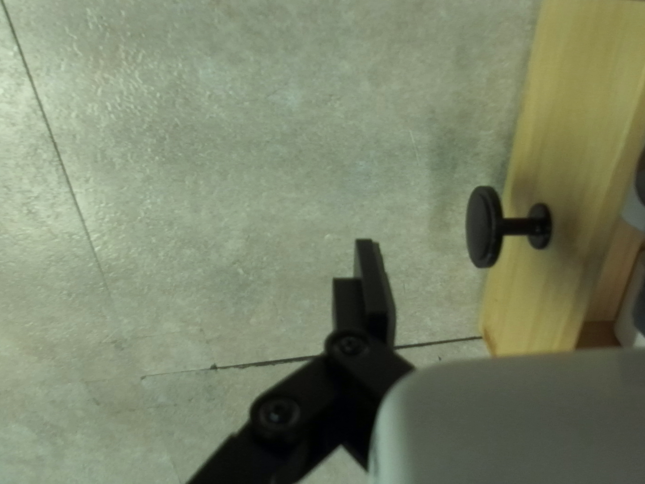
From this vantage point, how far off is the surface at (x=258, y=369)? [inches] Answer: approx. 10.2 inches
is the surface at (x=291, y=111) behind the surface at (x=277, y=289) depth-wise Answer: no
How far away does the surface at (x=371, y=186) sit from the point where this was shot? [inches] Answer: approx. 8.3 inches
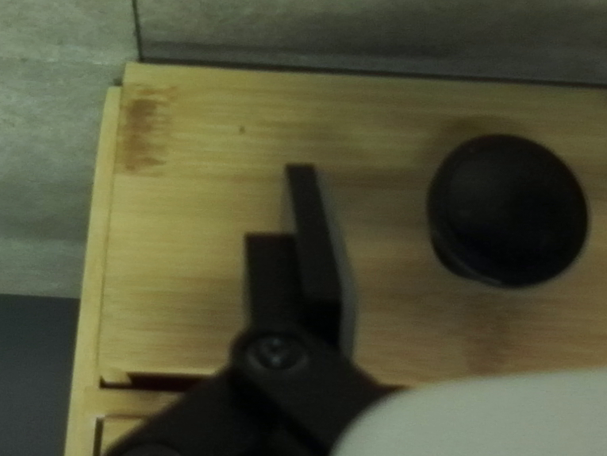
From this vantage point, how far off is the surface at (x=320, y=430)? [inches] Answer: approx. 4.0 inches
is the surface at (x=341, y=302) behind the surface at (x=168, y=121) depth-wise Answer: no
How far away does the surface at (x=420, y=63) sit from the point where this was shot? [inches] Answer: approx. 8.3 inches
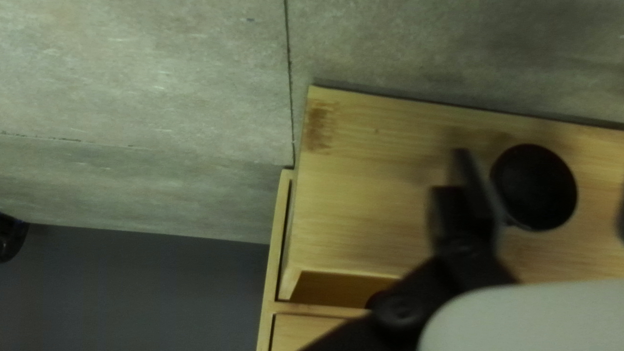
From this vantage point, how far off is the surface at (x=216, y=289)? [inches] Answer: approx. 23.6 inches
is the surface at (x=0, y=55) behind the surface at (x=36, y=99) depth-wise Answer: no
How far away does the surface at (x=455, y=276) sit from the point where this was shot? [inches] Answer: approx. 4.2 inches
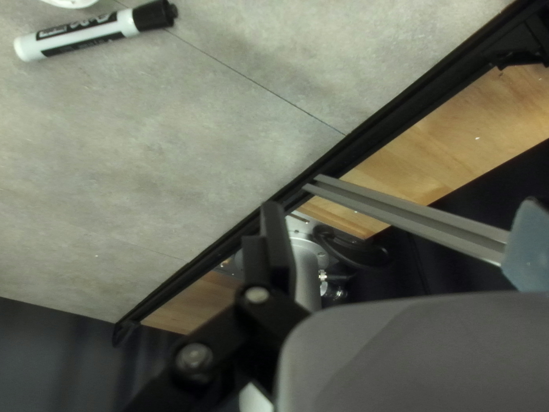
From this vantage point, how far off is the surface at (x=379, y=181)? [inches] Answer: approx. 16.9 inches
is the surface at (x=90, y=159) behind the surface at (x=345, y=18) depth-wise Answer: yes
How far away does the surface at (x=17, y=163) sit from the point where this was shot? [inches] Answer: approx. 15.9 inches
